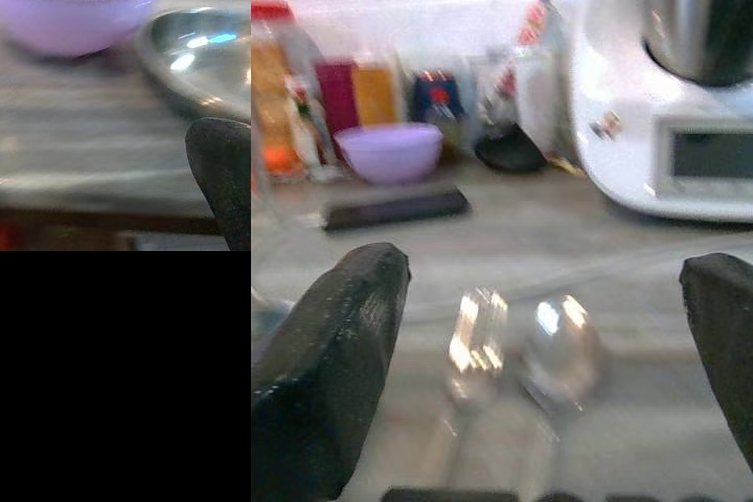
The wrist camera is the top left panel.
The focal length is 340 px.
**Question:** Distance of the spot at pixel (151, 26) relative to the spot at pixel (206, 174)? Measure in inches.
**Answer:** Approximately 6.6 in.

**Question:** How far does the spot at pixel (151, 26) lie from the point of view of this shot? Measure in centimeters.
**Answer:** Approximately 24.2 cm.

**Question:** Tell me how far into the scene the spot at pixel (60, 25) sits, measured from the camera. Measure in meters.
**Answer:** Approximately 0.214 m.

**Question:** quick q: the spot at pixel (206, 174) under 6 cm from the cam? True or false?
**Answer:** False.

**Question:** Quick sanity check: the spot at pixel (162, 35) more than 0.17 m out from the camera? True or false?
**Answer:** True.

